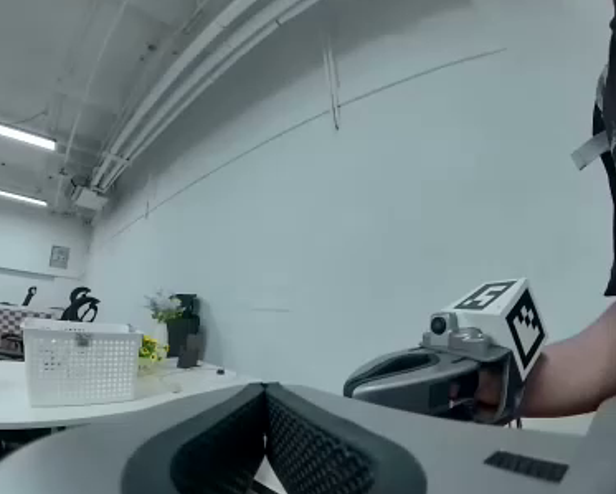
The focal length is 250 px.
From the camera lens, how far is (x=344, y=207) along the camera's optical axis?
4.011 feet

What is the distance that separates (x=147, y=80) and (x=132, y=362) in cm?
297.3

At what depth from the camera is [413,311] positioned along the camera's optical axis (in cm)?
96.3

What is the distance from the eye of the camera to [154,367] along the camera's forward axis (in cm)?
89.2

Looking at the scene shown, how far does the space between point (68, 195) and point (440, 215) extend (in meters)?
5.759

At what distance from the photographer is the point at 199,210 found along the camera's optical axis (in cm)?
195.4

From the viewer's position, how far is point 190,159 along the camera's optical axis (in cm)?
224.4

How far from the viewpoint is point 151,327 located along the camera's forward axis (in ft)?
7.043

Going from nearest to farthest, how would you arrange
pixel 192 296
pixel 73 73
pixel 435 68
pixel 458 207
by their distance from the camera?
pixel 458 207, pixel 435 68, pixel 192 296, pixel 73 73

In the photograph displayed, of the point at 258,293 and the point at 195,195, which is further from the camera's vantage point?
the point at 195,195

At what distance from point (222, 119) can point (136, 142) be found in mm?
1108

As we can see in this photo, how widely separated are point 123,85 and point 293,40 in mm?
2300

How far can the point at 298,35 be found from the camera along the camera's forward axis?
66.47 inches

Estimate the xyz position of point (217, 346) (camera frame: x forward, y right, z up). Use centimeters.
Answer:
(153.0, -60.1, -67.5)

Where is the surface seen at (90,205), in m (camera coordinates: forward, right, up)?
(3.812, -4.274, 0.908)

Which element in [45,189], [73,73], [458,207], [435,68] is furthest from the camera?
[45,189]

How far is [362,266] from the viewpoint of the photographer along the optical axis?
111.7 centimetres

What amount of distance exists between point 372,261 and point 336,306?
261mm

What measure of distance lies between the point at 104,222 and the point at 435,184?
5.741 meters

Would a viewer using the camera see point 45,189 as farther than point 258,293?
Yes

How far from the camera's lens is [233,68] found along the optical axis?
84.61 inches

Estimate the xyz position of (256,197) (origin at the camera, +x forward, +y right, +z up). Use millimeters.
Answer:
(1577, -325, 324)

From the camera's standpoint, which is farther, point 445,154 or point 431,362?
point 445,154
